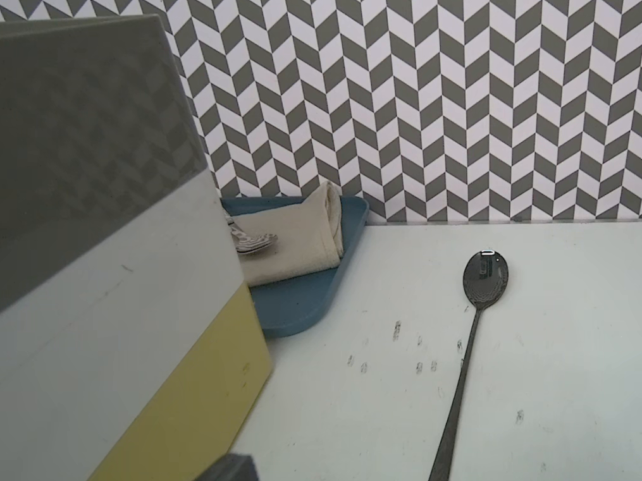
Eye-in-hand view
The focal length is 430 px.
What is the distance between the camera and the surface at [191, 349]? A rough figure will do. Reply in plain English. 26 cm from the camera.
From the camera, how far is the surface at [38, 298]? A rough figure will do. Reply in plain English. 18 cm, roughly.
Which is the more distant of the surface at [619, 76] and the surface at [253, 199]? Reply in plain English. The surface at [253, 199] is more distant.
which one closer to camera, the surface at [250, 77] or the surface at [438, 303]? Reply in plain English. The surface at [438, 303], it seems.
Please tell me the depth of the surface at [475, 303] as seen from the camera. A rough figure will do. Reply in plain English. Its depth is about 35 cm.
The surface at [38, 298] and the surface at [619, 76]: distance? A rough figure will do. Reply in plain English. Roughly 46 cm in a straight line.
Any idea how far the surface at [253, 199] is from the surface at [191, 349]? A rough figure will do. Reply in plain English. ~33 cm
